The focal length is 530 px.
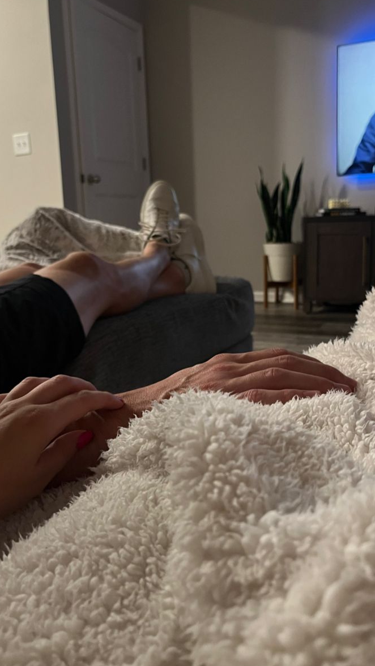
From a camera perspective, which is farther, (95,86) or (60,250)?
(95,86)

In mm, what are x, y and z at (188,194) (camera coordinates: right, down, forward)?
(12, -1147, 4399)

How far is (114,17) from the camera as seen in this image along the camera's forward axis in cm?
388

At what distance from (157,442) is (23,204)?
3.35m

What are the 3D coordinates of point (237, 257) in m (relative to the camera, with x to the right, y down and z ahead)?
(0.40, -0.62, 4.33)

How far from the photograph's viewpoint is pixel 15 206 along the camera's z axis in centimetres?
346

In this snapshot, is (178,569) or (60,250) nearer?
(178,569)

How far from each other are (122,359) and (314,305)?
310 cm

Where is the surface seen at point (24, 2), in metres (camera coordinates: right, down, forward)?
(-0.98, -1.99, 3.18)

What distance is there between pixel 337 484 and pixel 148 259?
4.68 ft

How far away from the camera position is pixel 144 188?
4.42 meters

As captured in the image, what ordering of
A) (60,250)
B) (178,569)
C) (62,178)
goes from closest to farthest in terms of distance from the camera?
(178,569) → (60,250) → (62,178)

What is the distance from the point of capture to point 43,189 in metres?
3.39

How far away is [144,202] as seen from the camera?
2.29 meters

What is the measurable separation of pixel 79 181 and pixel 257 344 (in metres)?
1.70

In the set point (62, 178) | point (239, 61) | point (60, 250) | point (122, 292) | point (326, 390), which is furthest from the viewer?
point (239, 61)

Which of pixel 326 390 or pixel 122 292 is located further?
pixel 122 292

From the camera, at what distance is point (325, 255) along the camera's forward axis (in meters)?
3.70

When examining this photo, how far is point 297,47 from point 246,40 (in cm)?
40

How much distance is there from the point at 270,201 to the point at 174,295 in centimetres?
238

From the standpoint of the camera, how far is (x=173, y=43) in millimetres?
4205

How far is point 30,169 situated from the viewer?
3375 millimetres

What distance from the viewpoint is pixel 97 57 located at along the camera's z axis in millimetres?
3726
